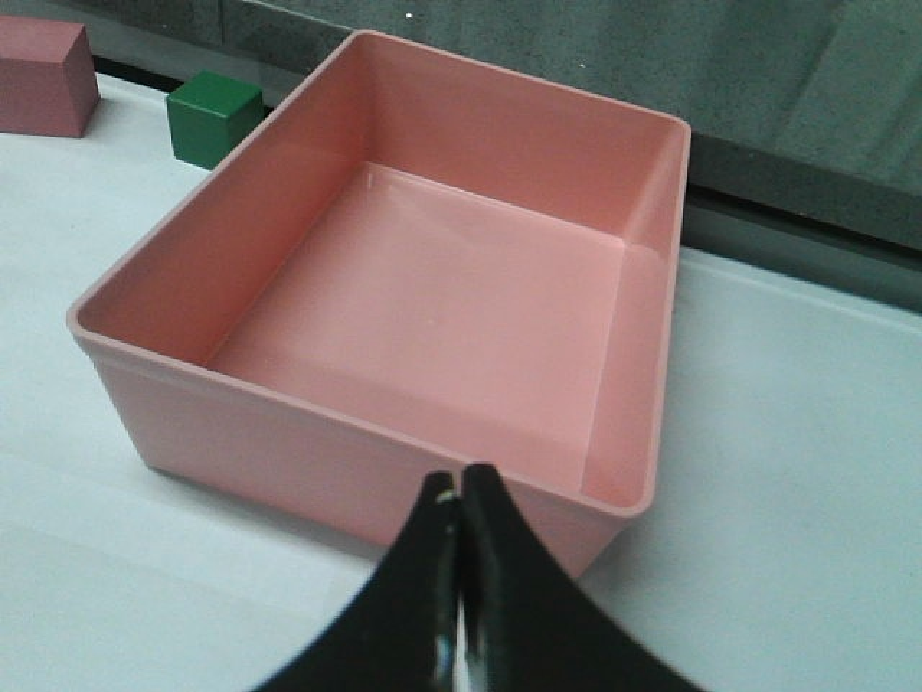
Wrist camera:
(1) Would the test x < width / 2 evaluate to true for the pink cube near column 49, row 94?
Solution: Yes.
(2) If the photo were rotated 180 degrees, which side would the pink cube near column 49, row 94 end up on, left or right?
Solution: Right.
